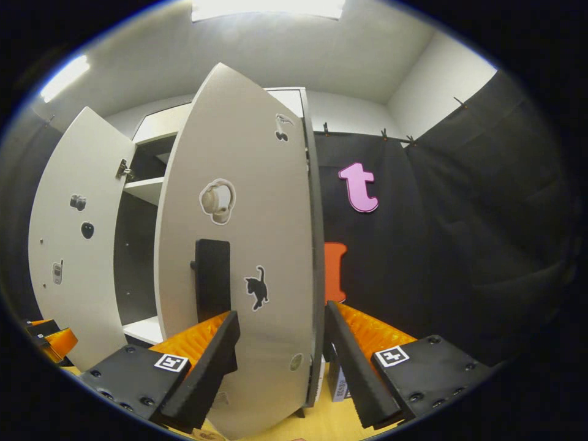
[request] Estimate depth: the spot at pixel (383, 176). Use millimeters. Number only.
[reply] 893
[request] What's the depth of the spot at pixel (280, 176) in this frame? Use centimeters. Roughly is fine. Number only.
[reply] 30
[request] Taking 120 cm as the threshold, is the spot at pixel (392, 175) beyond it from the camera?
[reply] No.
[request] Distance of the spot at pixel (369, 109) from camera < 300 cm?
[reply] Yes.
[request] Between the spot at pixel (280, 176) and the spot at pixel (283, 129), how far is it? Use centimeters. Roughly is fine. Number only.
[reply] 12
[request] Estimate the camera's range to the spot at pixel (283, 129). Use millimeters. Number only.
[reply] 333
